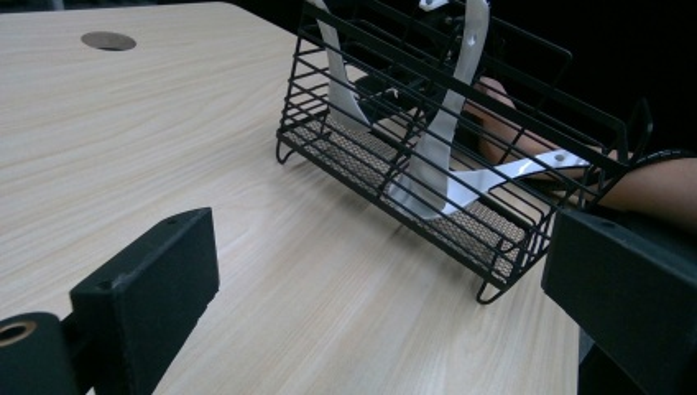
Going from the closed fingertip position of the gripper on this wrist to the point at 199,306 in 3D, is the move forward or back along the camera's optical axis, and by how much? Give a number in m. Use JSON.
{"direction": "back", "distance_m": 0.029}

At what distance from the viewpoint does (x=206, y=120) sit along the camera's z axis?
0.319 meters

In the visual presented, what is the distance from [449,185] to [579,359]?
0.533 ft

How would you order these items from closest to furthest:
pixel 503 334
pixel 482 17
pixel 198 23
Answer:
pixel 482 17 → pixel 503 334 → pixel 198 23

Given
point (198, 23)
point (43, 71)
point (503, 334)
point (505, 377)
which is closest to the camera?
point (505, 377)

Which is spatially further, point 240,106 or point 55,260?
point 240,106

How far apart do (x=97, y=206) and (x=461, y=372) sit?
0.797 feet

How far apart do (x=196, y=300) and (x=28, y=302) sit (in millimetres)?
151

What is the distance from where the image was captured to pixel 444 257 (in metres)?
0.273

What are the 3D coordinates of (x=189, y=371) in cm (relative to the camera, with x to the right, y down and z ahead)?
(-7.5, 8.3, 16.8)

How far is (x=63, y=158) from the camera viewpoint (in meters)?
0.242

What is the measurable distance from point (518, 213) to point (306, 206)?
0.674 ft

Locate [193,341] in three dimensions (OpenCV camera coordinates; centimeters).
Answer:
(-7.7, 7.3, 17.8)

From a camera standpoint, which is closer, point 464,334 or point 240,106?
point 464,334

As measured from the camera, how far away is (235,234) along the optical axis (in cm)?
23.5

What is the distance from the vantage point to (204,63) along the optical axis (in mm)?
398

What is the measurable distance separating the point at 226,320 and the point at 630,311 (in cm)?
17.7

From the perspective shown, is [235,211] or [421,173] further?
[235,211]

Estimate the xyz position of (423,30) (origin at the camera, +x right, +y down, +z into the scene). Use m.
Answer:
(0.058, -0.127, 0.270)

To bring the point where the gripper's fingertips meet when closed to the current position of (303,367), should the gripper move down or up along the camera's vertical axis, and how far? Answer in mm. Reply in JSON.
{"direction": "down", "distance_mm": 82}

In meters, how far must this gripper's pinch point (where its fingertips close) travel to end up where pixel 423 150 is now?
0.117

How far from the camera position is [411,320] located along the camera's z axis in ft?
0.730

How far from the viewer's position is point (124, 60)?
358mm

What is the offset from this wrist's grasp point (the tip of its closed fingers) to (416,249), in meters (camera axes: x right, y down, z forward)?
(0.043, 0.033, 0.159)

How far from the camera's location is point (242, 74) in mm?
403

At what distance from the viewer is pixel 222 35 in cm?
47.1

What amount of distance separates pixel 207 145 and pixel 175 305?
0.244m
